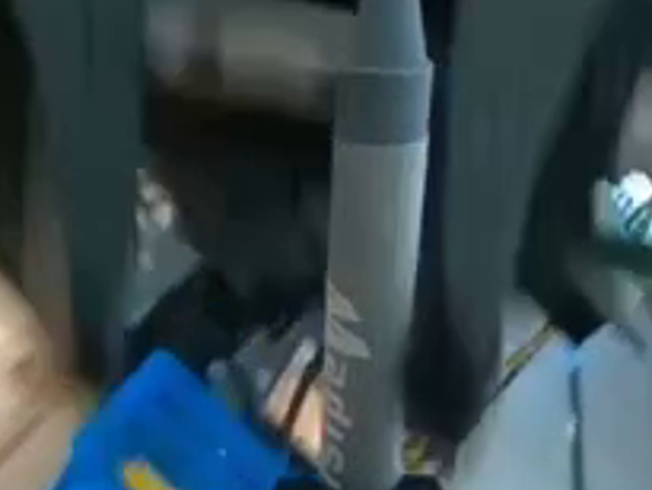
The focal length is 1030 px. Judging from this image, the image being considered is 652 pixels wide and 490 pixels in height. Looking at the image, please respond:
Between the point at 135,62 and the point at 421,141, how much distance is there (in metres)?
0.041

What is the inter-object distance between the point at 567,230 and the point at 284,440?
501 mm

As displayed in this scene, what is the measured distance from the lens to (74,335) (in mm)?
92

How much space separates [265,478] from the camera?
0.544 m

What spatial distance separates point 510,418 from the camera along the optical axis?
359.3 centimetres

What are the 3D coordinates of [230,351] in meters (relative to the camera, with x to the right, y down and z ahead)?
(-0.054, 0.060, 0.576)

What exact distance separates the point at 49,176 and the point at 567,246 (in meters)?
0.089

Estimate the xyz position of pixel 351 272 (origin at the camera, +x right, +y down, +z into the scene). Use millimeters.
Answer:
(2, 3, 93)

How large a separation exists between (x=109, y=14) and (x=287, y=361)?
59.4 centimetres

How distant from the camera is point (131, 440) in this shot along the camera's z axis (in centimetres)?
53.2

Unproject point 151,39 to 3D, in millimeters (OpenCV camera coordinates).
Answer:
(-25, -29, 151)

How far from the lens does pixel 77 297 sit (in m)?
0.093

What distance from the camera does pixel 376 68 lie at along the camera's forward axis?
89mm

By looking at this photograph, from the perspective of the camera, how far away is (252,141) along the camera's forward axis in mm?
167

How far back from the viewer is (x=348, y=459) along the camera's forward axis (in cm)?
9.9

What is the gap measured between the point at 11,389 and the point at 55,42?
0.428m

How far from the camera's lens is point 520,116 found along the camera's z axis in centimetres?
12.8

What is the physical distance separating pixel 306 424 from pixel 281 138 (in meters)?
0.546
